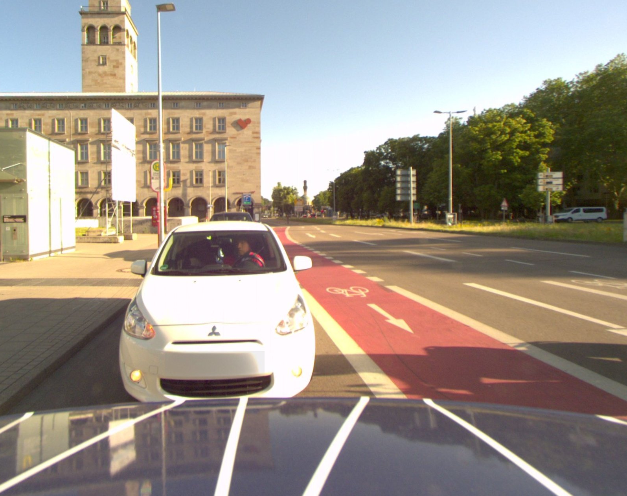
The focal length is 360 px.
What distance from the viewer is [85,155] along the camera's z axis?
172 feet

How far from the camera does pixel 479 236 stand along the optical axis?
21.7 m

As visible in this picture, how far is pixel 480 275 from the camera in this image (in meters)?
9.94

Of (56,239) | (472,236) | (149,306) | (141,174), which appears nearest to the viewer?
(149,306)

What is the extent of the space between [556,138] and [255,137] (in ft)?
143

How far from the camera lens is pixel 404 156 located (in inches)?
3132

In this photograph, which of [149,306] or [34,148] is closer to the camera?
[149,306]

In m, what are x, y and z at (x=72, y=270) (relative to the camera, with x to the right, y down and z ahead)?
(-6.98, 0.67, 9.26)

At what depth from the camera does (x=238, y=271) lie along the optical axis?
14.4 feet

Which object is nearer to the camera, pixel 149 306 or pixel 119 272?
pixel 149 306

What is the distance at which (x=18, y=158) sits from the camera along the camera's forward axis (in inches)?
371

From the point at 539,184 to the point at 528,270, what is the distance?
29407 millimetres

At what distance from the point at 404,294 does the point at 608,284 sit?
4.41 meters

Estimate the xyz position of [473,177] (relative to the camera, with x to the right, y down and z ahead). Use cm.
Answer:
(2307, -1092, 5898)

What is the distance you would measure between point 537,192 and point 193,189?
42.4m

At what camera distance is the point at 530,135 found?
6147cm

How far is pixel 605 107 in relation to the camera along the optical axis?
208 feet

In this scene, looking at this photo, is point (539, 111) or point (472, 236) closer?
point (472, 236)

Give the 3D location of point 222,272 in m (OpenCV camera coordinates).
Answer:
(-1.15, 0.30, 4.29)

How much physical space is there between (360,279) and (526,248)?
922 cm

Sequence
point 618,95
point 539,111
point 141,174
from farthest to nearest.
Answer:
1. point 539,111
2. point 618,95
3. point 141,174

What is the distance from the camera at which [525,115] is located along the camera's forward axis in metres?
63.0

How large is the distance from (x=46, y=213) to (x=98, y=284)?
18.9ft
